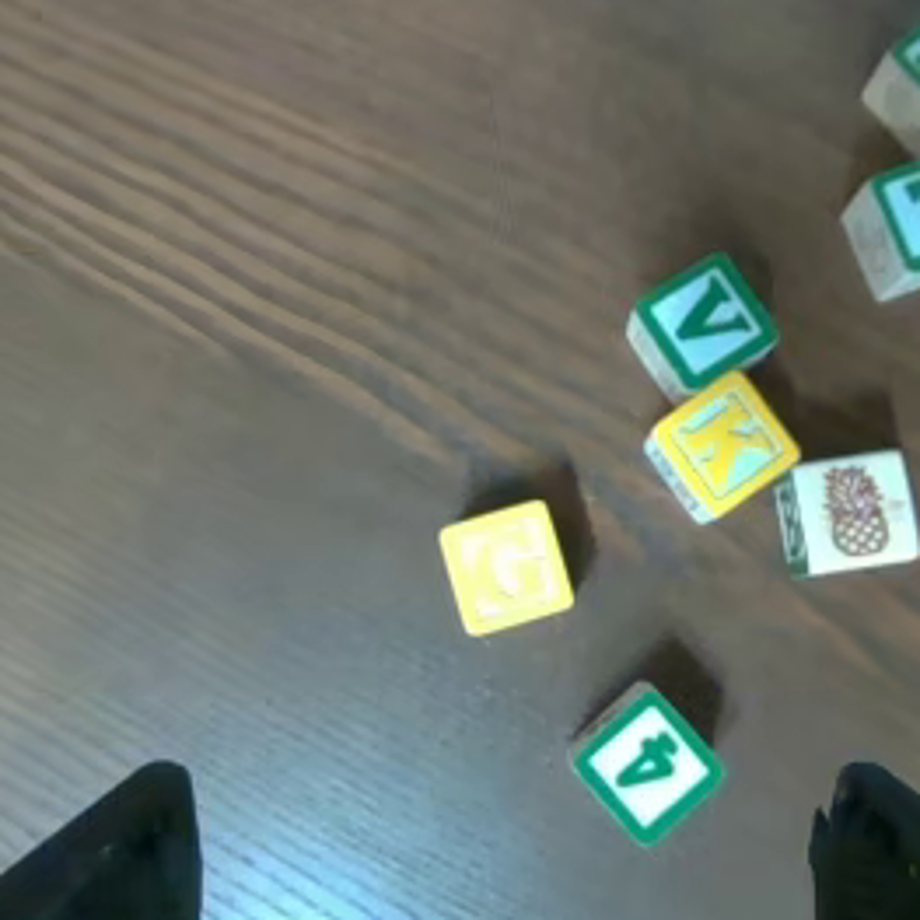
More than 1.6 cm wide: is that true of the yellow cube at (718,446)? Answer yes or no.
Yes.
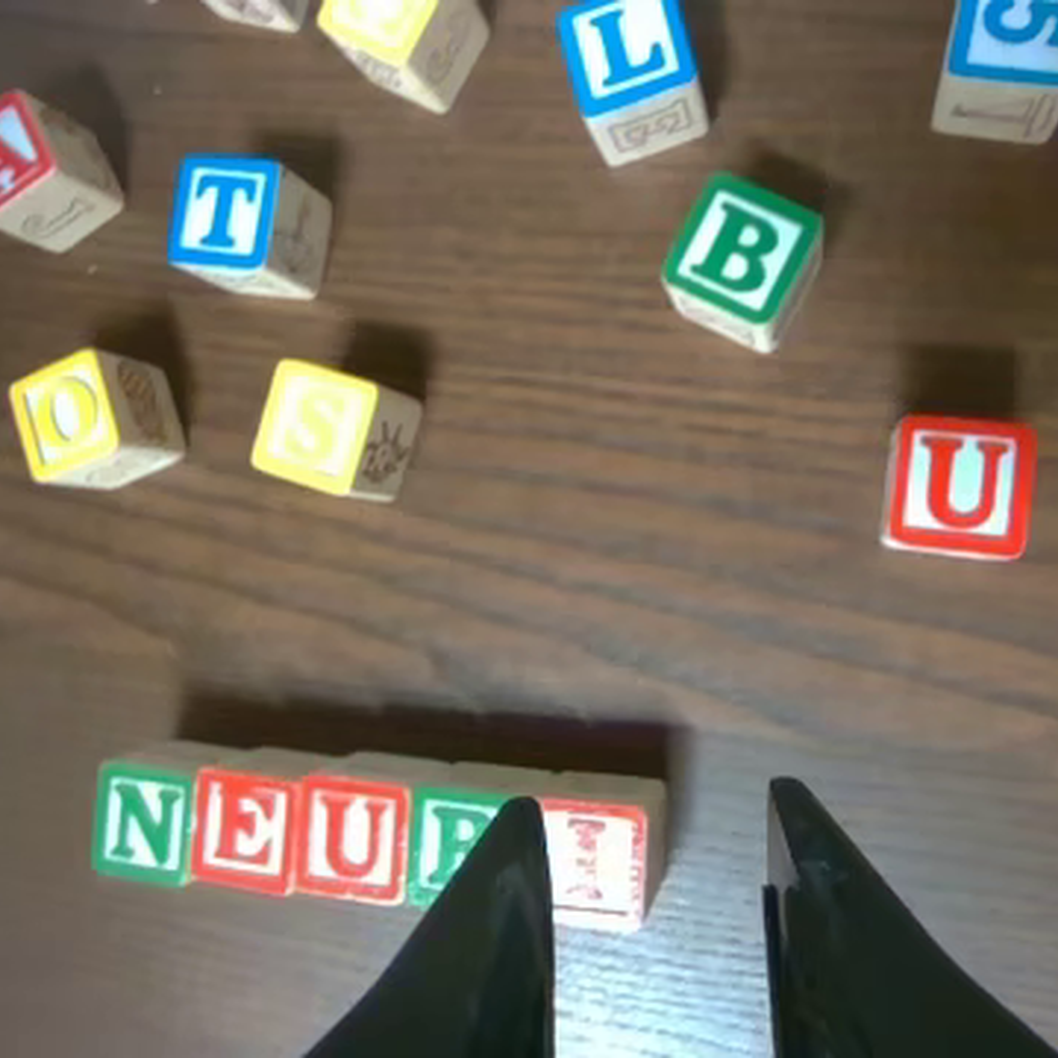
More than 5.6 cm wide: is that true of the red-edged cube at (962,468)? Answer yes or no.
No.
